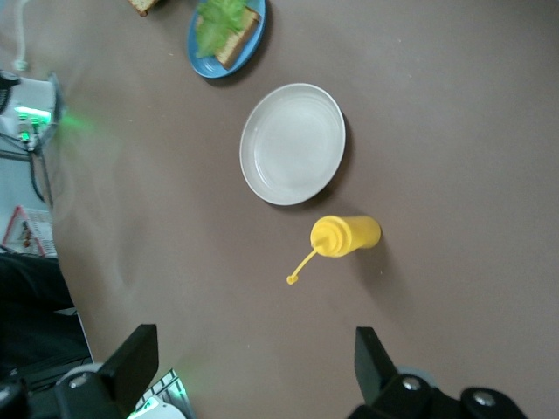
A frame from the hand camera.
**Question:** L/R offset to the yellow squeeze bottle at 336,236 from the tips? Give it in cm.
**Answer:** Right: 7.1 cm

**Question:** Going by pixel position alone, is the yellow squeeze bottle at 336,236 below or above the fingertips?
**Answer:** Above

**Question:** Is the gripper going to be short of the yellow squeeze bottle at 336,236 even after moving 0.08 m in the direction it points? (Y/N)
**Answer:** Y

